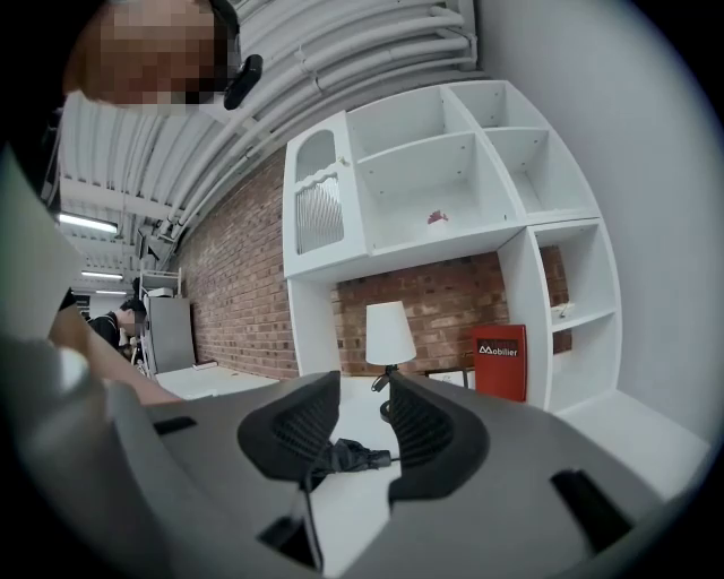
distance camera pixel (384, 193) about 66.1 cm
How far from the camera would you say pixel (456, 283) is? about 64.3 cm
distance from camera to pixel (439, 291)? about 66.6 cm
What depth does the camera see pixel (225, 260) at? about 131.1 cm
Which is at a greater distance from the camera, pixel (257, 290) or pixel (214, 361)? pixel (214, 361)
